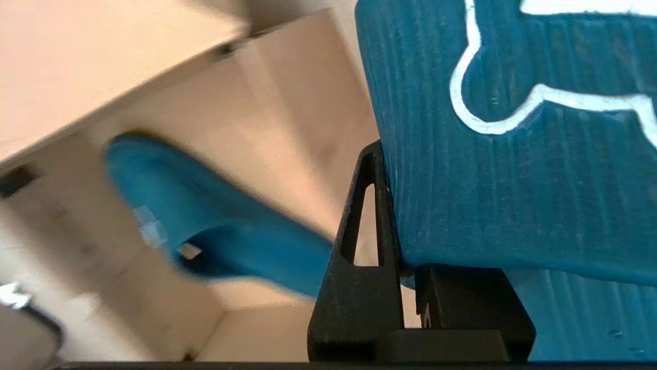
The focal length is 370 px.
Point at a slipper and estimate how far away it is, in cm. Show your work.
Location: (198, 215)
Edges: (182, 270), (233, 186)
Span in the image = sqrt((233 - 182)^2 + (270 - 186)^2) = 98 px
Physical span ≈ 10.4 cm
Distance from the camera = focal length * physical span / span in the image = 370 * 10.4 / 98 = 39.3 cm
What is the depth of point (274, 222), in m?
0.40
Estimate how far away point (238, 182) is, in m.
0.40
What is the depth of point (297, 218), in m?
0.41
